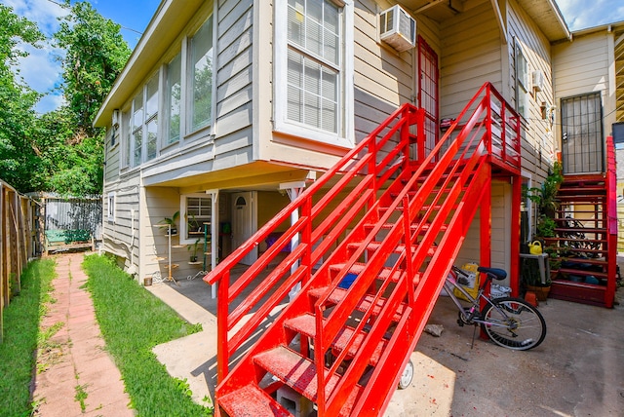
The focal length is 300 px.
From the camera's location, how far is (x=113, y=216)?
8180 mm

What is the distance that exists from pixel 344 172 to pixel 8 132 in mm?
13961

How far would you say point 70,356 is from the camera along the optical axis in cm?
309

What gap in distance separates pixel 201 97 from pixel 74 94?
1343cm

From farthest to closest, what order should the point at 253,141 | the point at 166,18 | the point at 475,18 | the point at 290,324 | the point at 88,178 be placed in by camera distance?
the point at 88,178 → the point at 475,18 → the point at 166,18 → the point at 253,141 → the point at 290,324

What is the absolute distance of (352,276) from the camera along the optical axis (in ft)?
13.4

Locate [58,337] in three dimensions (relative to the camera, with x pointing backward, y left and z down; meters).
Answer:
(-3.53, 3.01, 1.53)

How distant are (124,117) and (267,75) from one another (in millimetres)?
6726

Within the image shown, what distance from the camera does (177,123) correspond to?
16.0ft

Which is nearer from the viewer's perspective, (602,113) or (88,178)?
(602,113)

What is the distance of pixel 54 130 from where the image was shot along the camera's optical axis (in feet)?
42.6

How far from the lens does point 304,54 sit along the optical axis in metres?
3.19

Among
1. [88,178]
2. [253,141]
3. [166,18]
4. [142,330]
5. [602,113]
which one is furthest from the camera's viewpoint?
[88,178]

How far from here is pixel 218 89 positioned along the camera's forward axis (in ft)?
11.6

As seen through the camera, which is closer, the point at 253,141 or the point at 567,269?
the point at 253,141

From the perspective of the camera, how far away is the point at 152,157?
19.1 feet

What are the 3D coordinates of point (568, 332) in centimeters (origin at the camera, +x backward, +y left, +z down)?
(-365, -315, 152)

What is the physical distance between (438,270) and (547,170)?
695 centimetres

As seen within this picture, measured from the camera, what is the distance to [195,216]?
6.66 meters

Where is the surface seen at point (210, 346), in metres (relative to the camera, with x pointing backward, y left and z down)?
(-3.15, 1.08, 1.46)

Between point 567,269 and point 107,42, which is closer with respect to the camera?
point 567,269

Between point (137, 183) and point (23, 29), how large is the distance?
15.1m

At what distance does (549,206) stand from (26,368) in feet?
27.8
